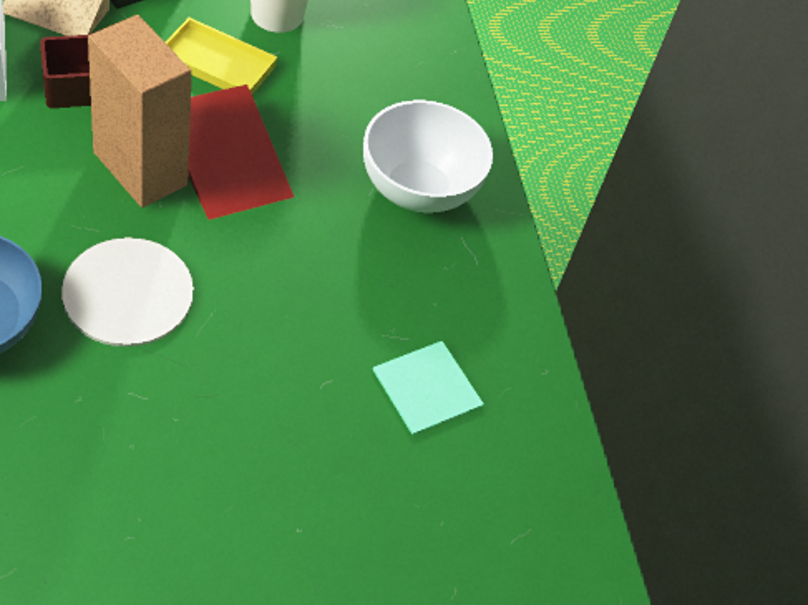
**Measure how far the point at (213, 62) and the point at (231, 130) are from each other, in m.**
0.094

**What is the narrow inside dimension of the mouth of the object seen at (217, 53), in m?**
0.046

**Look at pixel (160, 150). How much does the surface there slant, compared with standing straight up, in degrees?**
0

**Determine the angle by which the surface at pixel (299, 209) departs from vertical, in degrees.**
90

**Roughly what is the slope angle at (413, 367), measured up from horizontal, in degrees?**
0

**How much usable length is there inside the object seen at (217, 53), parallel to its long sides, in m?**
0.085

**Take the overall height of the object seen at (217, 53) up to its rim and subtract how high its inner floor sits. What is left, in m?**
0.008

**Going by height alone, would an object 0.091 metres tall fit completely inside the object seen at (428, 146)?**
no

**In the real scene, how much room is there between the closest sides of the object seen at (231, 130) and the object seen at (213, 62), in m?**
0.005

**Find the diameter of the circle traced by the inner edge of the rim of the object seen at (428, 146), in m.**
0.096

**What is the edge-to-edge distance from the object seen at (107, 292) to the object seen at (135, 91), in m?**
0.032

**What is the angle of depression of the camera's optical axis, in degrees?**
53

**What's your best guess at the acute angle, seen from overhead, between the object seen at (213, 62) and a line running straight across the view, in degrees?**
26

